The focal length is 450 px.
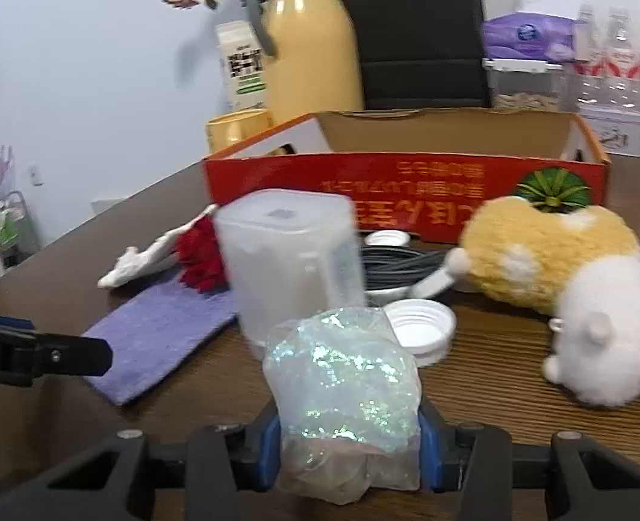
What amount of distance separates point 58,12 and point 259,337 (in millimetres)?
1406

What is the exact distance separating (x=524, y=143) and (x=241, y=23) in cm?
51.7

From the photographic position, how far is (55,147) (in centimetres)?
133.1

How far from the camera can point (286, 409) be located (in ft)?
0.393

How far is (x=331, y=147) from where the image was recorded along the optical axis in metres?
0.571

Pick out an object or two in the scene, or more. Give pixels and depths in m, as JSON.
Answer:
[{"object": "yellow-and-white plush toy", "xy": [578, 299], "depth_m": 0.170}, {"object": "white cap", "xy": [421, 324], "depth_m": 0.216}, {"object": "open red cardboard box", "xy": [408, 179], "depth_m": 0.310}, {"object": "small iridescent plastic bag", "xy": [343, 384], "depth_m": 0.121}]

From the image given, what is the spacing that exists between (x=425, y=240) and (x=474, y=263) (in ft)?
0.356

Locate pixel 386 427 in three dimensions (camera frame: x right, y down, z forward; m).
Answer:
(0.017, 0.043, 0.111)

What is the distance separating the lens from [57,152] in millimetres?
1336

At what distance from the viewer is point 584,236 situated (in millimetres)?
196

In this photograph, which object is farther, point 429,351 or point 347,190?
point 347,190

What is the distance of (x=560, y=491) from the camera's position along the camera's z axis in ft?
0.217

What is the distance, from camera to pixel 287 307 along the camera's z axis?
197 mm

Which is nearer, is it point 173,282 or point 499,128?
point 173,282

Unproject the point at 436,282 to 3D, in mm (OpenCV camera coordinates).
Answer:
(62, 11, 235)

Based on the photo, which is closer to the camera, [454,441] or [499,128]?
[454,441]

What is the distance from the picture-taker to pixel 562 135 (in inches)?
17.12

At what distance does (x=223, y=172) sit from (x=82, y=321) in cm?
17.0
